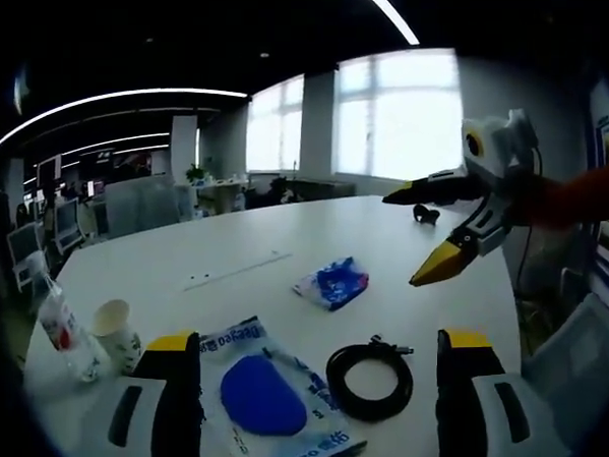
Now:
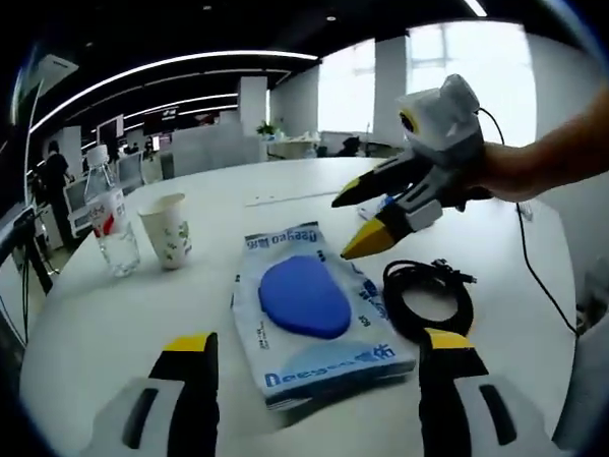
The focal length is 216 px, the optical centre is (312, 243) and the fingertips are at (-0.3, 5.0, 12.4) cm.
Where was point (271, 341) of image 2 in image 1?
[249, 445]
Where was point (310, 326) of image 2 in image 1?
[274, 427]
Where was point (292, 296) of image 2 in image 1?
[252, 402]
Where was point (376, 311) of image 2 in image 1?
[326, 404]
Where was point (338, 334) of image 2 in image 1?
[298, 429]
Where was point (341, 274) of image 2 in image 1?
[288, 371]
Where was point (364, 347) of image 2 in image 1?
[323, 436]
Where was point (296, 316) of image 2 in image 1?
[260, 420]
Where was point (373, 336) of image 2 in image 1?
[328, 426]
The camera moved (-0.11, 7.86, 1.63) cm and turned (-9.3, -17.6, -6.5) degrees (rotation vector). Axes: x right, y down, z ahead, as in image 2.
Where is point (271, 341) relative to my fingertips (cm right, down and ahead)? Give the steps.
Match in image 1: (249, 445)
Lens distortion: too large to triangulate
Depth by eye ≈ 14.6 cm
Right of the camera ≈ -3.0 cm
Down from the camera ≈ 7.2 cm
From the fingertips = (right, down, depth) - fingertips = (-3.0, 7.2, 14.6) - (-0.3, 5.0, 12.4) = (-2.7, 2.2, 2.2) cm
If I closed now, would that point be between the fingertips? no
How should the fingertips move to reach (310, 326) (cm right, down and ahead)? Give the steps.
Match in image 1: (274, 427)
Lens distortion: too large to triangulate
Depth by eye ≈ 15.8 cm
Right of the camera ≈ -0.1 cm
Down from the camera ≈ 6.3 cm
From the fingertips = (right, down, depth) - fingertips = (-0.1, 6.3, 15.8) - (-0.3, 5.0, 12.4) = (0.2, 1.3, 3.4) cm
If I closed now, would that point be between the fingertips? no
